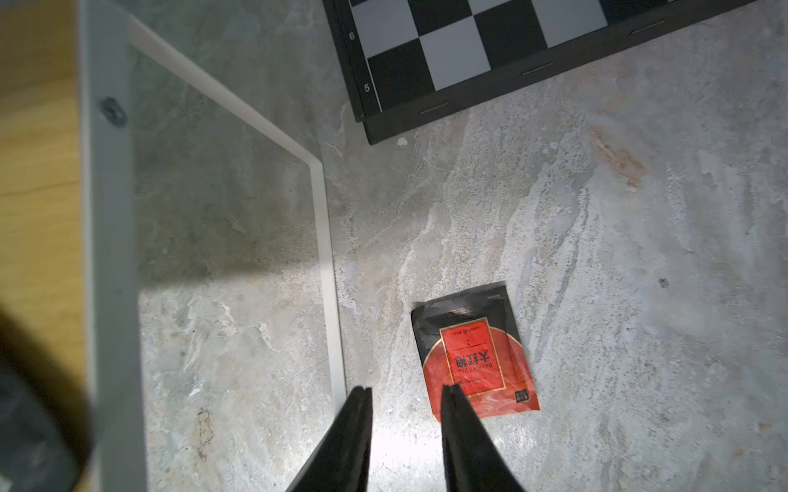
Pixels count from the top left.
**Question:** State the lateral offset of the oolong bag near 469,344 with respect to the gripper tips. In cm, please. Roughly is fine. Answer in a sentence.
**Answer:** The horizontal offset in the image from the tool tip to the oolong bag near 469,344 is 5 cm right.

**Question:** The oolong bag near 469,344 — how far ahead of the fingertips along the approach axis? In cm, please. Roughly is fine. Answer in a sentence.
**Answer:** The along-axis distance from the fingertips to the oolong bag near 469,344 works out to 10 cm.

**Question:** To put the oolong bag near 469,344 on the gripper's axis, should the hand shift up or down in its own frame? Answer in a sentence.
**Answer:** To aim directly at the oolong bag near 469,344, the end effector must shift, in its own frame, down.

